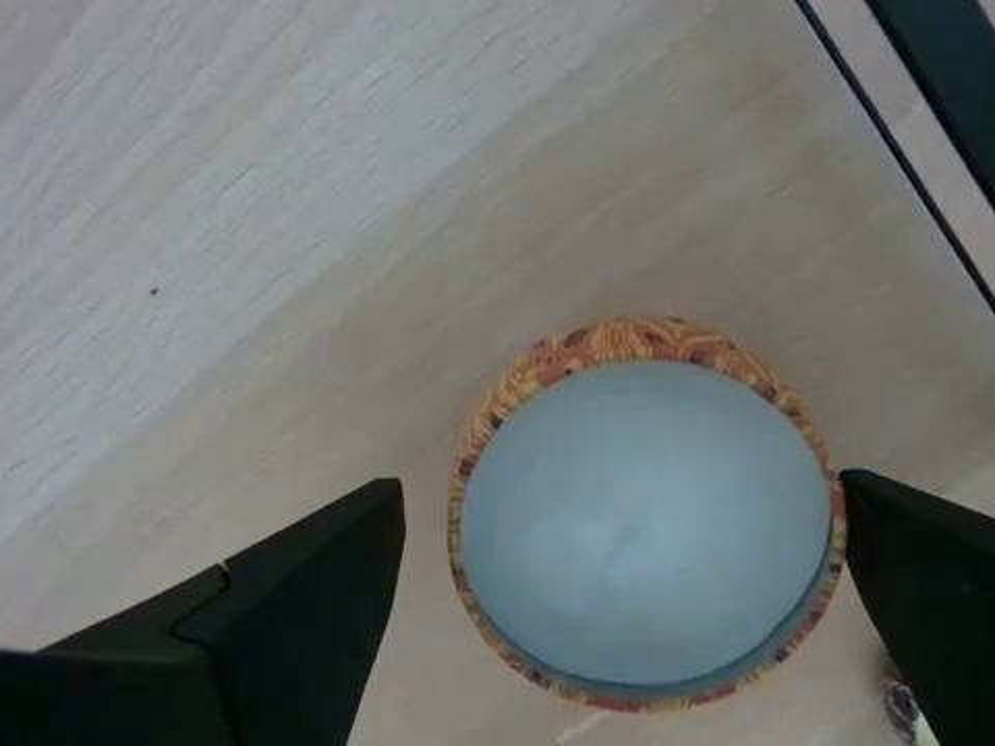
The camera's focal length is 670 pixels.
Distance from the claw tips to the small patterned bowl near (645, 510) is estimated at 1.3 centimeters.
